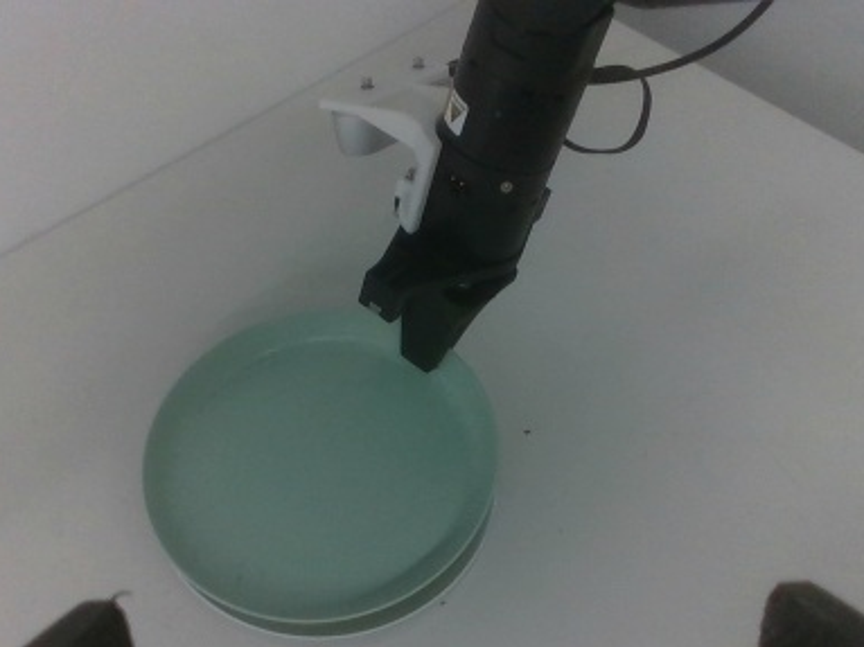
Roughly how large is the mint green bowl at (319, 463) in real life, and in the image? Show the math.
Real span ≈ 19.1 cm
Edge pixels: (145, 473), (492, 473)
Span in the image = 492 - 145 = 347 px
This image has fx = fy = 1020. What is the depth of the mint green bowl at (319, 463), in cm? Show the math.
Depth = focal length · real span / span in the image = 1020 · 19.1 / 347 = 56.1 cm
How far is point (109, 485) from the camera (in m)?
0.58
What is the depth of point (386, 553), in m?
0.55
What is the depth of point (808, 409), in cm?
60.7
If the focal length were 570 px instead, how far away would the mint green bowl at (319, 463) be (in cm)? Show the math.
Depth = focal length · real span / span in the image = 570 · 19.1 / 347 = 31.4 cm
